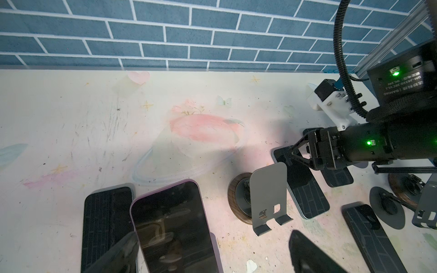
Lateral offset, tool tip to the purple phone at pixel (170, 226) (centimetres)?
4.3 cm left
Robot self-check: advance 3 cm in gripper direction; still short of the purple phone at pixel (170, 226)? Return a boolean.
true
